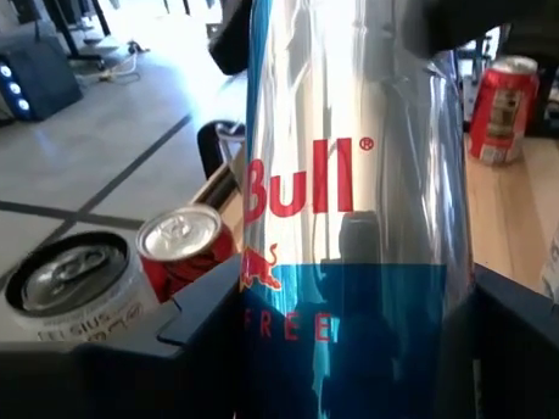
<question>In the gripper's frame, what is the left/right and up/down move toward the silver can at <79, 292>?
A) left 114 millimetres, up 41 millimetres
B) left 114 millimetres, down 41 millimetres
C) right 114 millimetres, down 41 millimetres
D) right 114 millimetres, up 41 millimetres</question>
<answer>B</answer>
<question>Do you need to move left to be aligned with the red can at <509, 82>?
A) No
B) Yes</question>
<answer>A</answer>
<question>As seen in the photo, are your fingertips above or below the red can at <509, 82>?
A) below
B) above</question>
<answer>A</answer>
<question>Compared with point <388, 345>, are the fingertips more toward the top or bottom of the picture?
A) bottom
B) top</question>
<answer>B</answer>
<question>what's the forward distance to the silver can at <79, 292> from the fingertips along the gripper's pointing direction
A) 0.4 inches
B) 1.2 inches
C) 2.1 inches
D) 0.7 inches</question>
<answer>C</answer>
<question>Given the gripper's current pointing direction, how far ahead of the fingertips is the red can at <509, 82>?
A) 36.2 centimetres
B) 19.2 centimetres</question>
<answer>A</answer>
